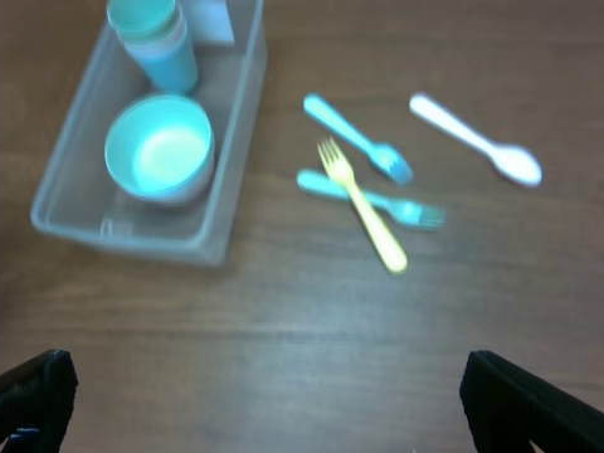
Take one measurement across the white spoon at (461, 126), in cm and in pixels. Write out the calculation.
True span ≈ 15.9 cm
Endpoints: (414, 95), (540, 179)
Span in pixels = sqrt((540 - 414)^2 + (179 - 95)^2) = 151 px
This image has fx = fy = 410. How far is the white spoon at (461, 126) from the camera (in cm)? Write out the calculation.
Distance = focal length * true span / span in pixels = 410 * 15.9 / 151 = 43.2 cm
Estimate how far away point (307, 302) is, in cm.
41.4
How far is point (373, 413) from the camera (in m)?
0.367
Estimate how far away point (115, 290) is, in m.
0.459
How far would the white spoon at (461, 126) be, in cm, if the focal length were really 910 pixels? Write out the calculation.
Distance = focal length * true span / span in pixels = 910 * 15.9 / 151 = 95.8 cm
